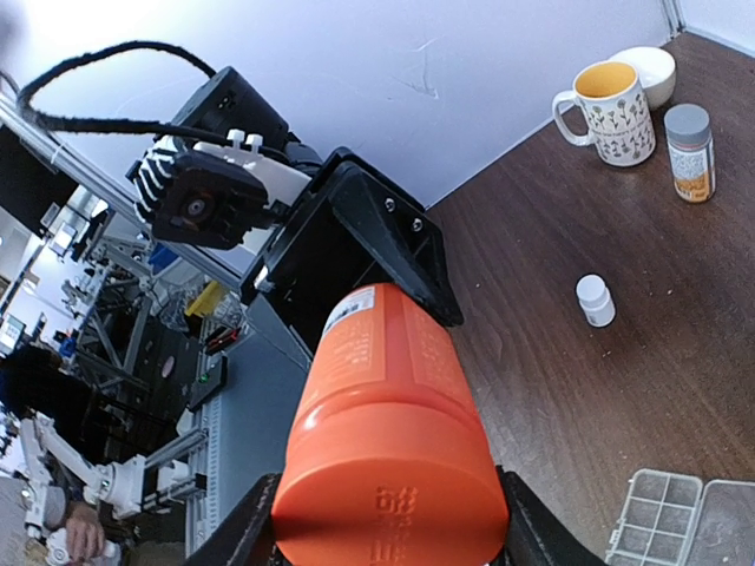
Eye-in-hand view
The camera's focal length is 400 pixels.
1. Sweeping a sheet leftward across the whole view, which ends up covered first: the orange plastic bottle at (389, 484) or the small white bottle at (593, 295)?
the small white bottle
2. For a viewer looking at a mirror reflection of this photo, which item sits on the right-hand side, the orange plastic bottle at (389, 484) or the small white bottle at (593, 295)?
the orange plastic bottle
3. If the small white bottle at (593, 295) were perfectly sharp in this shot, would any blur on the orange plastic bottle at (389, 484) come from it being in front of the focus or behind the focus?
in front of the focus
